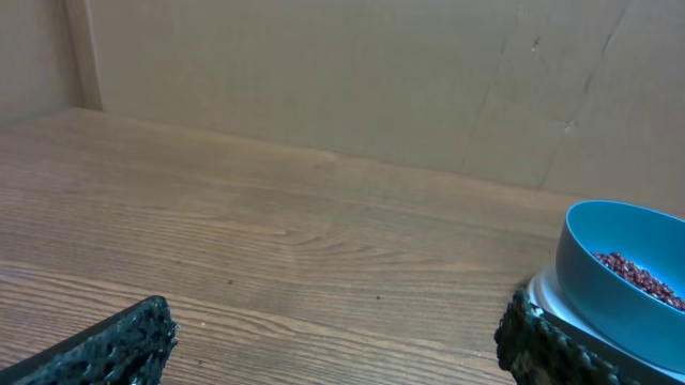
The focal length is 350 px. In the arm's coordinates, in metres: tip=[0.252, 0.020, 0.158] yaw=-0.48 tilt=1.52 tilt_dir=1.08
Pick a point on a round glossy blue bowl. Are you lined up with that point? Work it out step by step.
Round glossy blue bowl: pixel (610, 226)
Going straight down, the gripper lands: below the picture
Gap right in the picture ~ 0.290 m
Gap up in the picture ~ 0.225 m
Picture right, in the arm's axes = (cos(yaw), sin(yaw)) = (cos(-0.48), sin(-0.48)) = (0.887, -0.462)
Picture up, in the arm's axes = (-sin(yaw), cos(yaw)) = (0.462, 0.887)
Move = gap right * picture right + gap up * picture up = 0.290 * (0.887, -0.462) + 0.225 * (0.462, 0.887) = (0.361, 0.066) m
New position = tip + move = (0.252, 0.020) + (0.361, 0.066) = (0.613, 0.086) m
Distance to move = sqrt(0.361**2 + 0.066**2) = 0.367 m
Lined up (within 0.02 m)? 0.367 >= 0.02, so no
